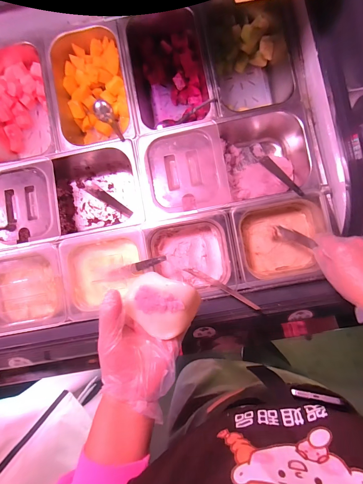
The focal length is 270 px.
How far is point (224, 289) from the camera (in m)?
0.498
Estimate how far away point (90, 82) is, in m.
0.567
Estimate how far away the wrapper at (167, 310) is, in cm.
34.4
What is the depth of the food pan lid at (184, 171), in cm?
53.1
